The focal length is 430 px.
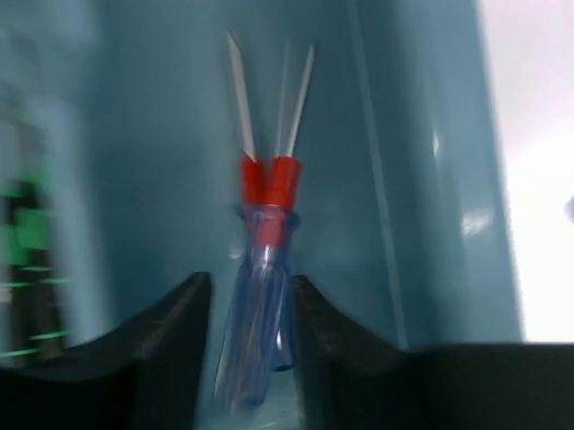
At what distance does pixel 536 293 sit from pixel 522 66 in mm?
106

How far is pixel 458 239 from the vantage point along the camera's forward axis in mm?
208

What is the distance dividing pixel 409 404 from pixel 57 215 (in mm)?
209

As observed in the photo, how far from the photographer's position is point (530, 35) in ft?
0.67

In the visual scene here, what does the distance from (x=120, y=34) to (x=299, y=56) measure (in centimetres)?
8.0

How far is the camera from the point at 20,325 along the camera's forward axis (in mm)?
205

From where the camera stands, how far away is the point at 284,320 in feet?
0.60

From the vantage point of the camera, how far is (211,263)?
0.659ft

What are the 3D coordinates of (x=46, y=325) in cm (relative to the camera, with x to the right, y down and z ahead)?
(-11.9, 5.5, 20.4)

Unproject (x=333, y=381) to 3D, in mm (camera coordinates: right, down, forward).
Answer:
(7, 26, 67)

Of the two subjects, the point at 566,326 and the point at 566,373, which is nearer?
the point at 566,373

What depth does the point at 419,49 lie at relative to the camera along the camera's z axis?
20.8 centimetres

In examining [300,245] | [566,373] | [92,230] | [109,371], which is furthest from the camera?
[300,245]

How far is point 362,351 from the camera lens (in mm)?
80

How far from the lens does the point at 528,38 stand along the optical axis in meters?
0.20

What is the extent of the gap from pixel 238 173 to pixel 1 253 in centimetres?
12.9

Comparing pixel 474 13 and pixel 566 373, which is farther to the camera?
pixel 474 13

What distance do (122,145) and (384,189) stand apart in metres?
0.12

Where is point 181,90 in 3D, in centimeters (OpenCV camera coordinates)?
(-4.9, -5.7, 19.8)

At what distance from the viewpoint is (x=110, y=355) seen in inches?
2.93

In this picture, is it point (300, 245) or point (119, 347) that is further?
point (300, 245)

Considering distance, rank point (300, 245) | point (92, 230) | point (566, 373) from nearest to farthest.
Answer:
point (566, 373) < point (92, 230) < point (300, 245)

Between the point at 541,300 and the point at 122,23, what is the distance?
23.0 cm
